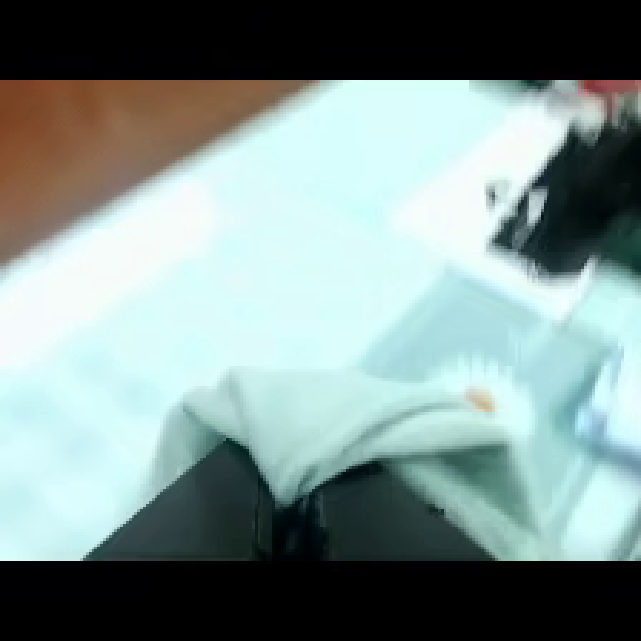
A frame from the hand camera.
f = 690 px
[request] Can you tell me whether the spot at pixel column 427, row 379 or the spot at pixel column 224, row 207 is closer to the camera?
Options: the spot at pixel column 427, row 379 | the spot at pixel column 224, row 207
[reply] the spot at pixel column 427, row 379
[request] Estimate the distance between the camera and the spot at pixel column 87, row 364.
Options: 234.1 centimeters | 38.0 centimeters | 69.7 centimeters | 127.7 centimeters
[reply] 69.7 centimeters
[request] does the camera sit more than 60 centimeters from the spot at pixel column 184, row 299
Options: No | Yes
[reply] Yes
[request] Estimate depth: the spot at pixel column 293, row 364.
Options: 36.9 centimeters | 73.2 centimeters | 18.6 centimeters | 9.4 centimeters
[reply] 73.2 centimeters
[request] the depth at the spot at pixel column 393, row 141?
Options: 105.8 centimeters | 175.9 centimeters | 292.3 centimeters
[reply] 105.8 centimeters
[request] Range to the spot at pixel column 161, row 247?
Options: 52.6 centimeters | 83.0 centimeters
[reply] 83.0 centimeters
